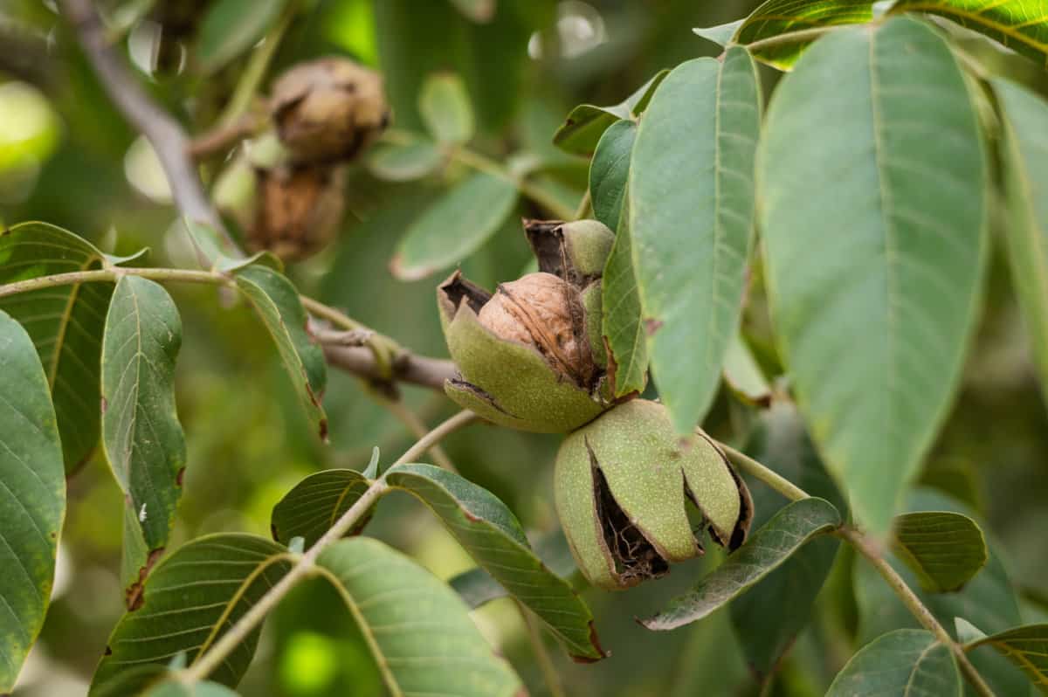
The leaf stem at 310,557 — depth (mm)?
344 mm

Tell me which of the walnut at 328,109 and the unripe green walnut at 534,334 sits nearer to the lens.
the unripe green walnut

How wide should I open the fingers to get around the walnut at 328,109 (mm)?
40 mm

Could you tell me whether the unripe green walnut at 534,334 would fit into a gap 63 mm wide?
yes

